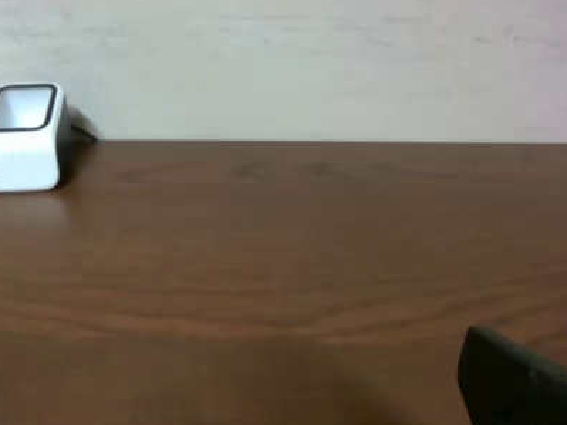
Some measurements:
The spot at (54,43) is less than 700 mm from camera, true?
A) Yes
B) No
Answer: A
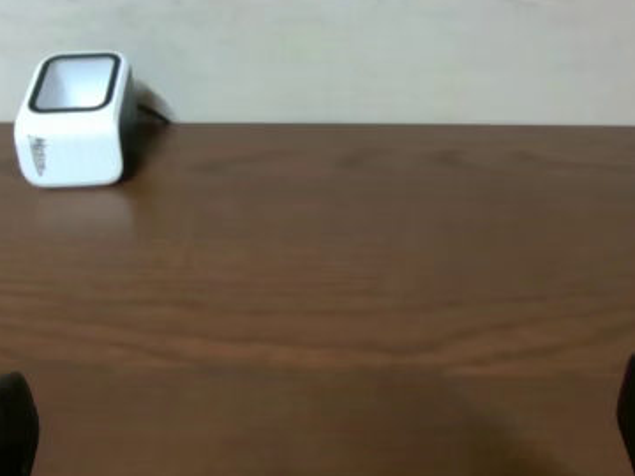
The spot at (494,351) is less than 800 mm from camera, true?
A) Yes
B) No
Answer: A
